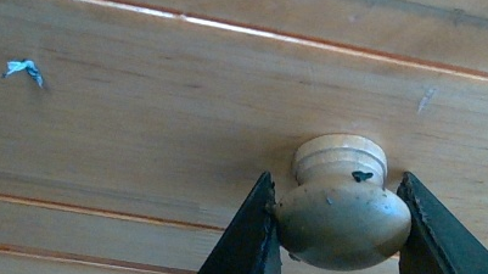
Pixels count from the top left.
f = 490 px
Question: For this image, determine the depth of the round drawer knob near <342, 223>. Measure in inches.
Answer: The depth is 3.1 inches.

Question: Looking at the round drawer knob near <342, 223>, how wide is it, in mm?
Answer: Somewhere near 19 millimeters.

